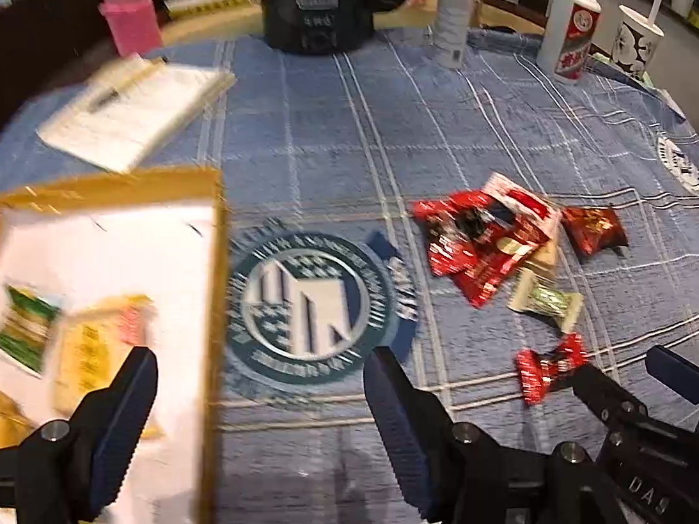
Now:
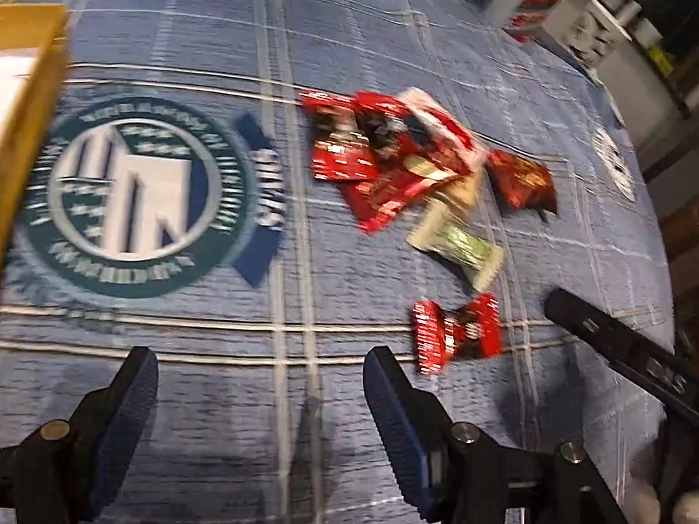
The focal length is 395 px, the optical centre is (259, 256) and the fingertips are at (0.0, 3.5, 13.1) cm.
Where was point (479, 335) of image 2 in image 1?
[570, 367]
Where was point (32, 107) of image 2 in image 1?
[219, 251]
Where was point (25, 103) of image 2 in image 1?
[216, 250]
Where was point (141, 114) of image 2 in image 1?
[297, 248]
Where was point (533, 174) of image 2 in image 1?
[600, 221]
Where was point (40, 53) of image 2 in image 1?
[212, 208]
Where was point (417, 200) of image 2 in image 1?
[511, 272]
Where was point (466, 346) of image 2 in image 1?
[560, 378]
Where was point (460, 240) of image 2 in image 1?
[546, 297]
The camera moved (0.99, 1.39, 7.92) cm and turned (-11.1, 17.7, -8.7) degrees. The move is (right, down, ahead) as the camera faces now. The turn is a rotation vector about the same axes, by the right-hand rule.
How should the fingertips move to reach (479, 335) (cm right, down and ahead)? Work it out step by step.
Match in image 1: (570, 367)
Lens distortion: too large to triangulate
Estimated depth: about 19.0 cm
Right of the camera: about 12.2 cm
Down from the camera: about 4.3 cm
From the fingertips = (right, down, depth) - fingertips = (12.2, 4.3, 19.0) - (0.0, 3.5, 13.1) = (12.2, 0.8, 5.9) cm
Would the fingertips close on that exact spot? no
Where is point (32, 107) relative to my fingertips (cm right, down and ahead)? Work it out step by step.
Match in image 1: (219, 251)
Lens distortion: too large to triangulate
Estimated depth: about 15.7 cm
Right of the camera: about -10.9 cm
Down from the camera: about -7.2 cm
From the fingertips = (right, down, depth) - fingertips = (-10.9, -7.2, 15.7) - (0.0, 3.5, 13.1) = (-10.9, -10.7, 2.6) cm
Would the fingertips close on that exact spot? no
